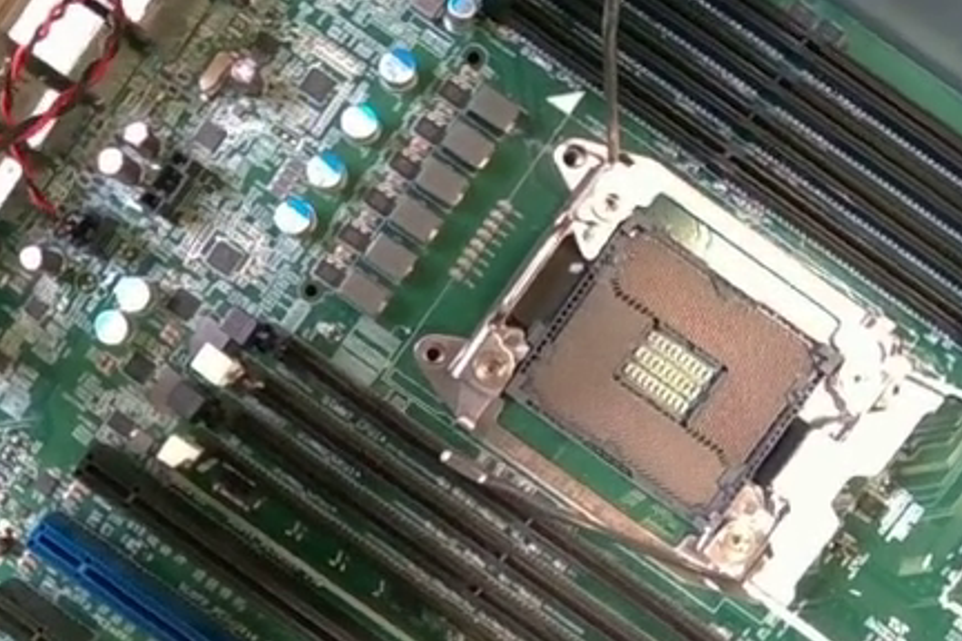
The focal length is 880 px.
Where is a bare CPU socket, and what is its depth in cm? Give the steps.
Pixel: (664, 366)
Edge pixels: (569, 301), (771, 443)
Span in the image = √((771 − 569)² + (443 − 301)²) = 247 px
Real span ≈ 5.8 cm
Depth = focal length × real span / span in the image = 880 × 5.8 / 247 = 20.7 cm
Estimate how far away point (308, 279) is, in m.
0.209
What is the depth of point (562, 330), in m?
0.205
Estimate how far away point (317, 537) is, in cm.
20.8
